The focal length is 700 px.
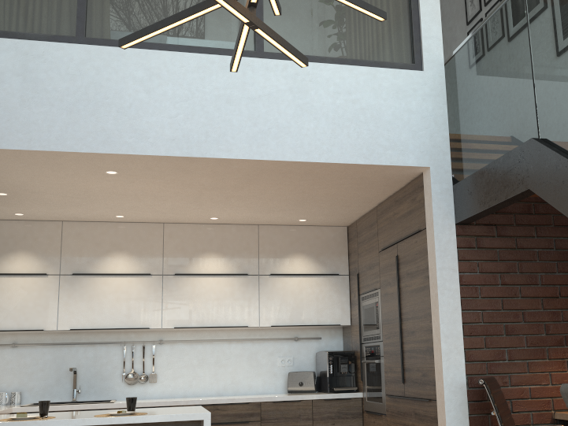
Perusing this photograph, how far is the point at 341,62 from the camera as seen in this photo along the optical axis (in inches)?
188

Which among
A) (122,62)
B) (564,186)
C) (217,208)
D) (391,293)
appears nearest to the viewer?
(564,186)

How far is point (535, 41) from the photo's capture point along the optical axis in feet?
12.4

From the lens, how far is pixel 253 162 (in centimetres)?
456

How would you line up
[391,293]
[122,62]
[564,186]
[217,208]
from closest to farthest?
[564,186], [122,62], [391,293], [217,208]

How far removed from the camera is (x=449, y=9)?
25.4 ft

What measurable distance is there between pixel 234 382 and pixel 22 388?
182cm

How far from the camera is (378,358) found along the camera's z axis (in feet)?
20.1

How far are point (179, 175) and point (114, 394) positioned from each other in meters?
2.49

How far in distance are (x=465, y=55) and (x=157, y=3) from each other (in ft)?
6.80

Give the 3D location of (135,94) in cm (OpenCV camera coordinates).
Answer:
(-93, -74, 444)

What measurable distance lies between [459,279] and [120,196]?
8.54 ft

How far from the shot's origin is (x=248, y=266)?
6.45 meters

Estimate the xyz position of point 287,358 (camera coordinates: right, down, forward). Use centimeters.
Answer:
(3, 138, 665)

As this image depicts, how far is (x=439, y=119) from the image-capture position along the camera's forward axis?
480 cm

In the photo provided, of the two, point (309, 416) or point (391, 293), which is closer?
point (391, 293)

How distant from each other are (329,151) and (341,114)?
0.91 ft

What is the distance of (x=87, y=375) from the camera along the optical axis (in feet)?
20.7

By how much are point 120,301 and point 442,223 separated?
9.87ft

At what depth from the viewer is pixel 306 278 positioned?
653cm

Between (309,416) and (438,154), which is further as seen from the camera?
(309,416)

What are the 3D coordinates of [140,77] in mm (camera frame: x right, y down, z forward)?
(-899, -853, 4472)

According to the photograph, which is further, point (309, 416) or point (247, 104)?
point (309, 416)
